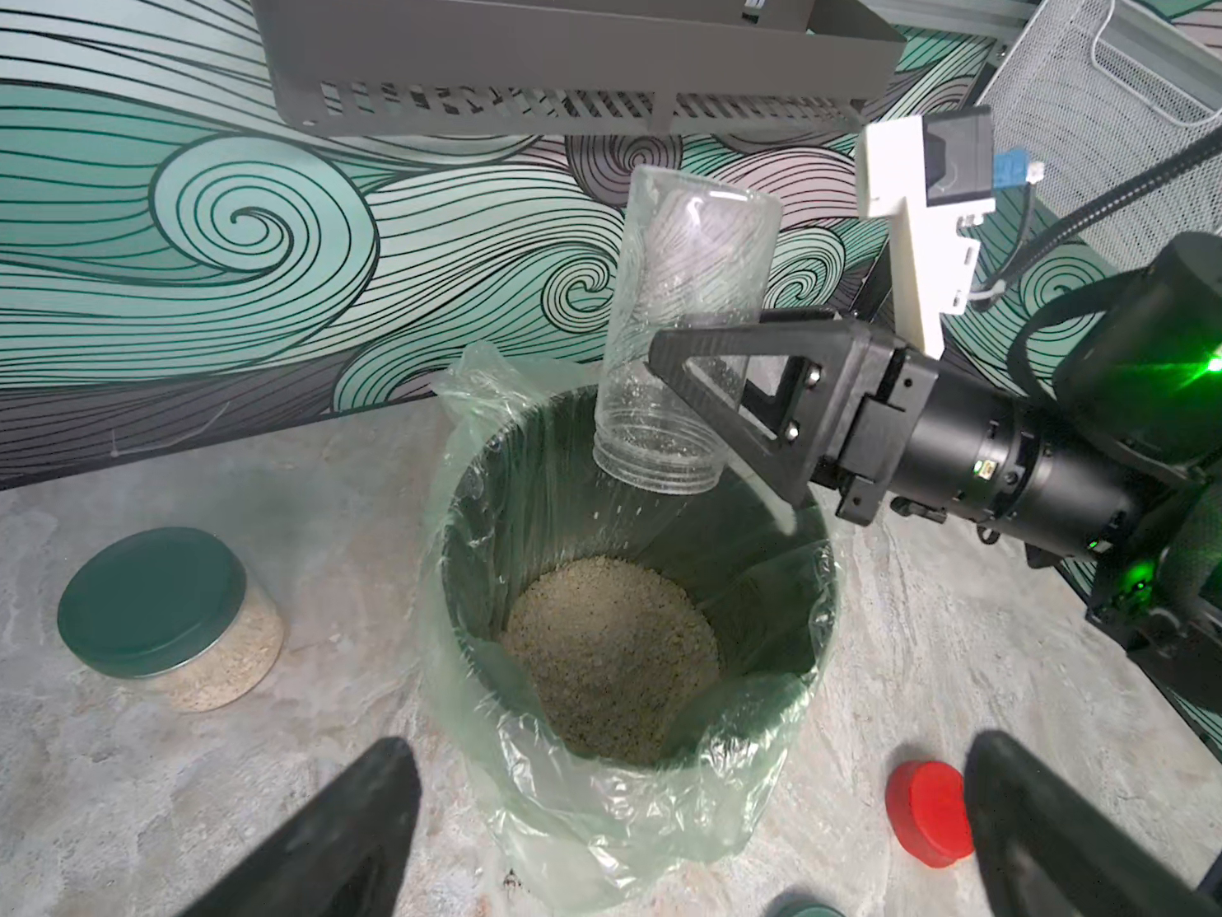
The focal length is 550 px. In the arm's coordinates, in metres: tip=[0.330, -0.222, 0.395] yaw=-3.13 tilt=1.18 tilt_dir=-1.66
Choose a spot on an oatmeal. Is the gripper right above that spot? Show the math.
Oatmeal: pixel (612, 661)
Going straight down, the gripper lands at: (589, 857)
Gap right in the picture ≈ 0.018 m
Gap up in the picture ≈ 0.130 m
Picture right, in the arm's axes = (cos(yaw), sin(yaw)) = (cos(-3.13), sin(-3.13)) = (-1.000, -0.012)
Picture up, in the arm's axes = (-sin(yaw), cos(yaw)) = (0.012, -1.000)
Move = gap right × picture right + gap up × picture up = 0.018 × (-1.000, -0.012) + 0.130 × (0.012, -1.000) = (-0.016, -0.130) m
Goal = tip + move = (0.330, -0.222) + (-0.016, -0.130) = (0.314, -0.352) m
Distance to move = √((-0.016)² + (-0.130)²) = 0.131 m
Lined up (within 0.02 m)? 0.131 ≥ 0.02, so no
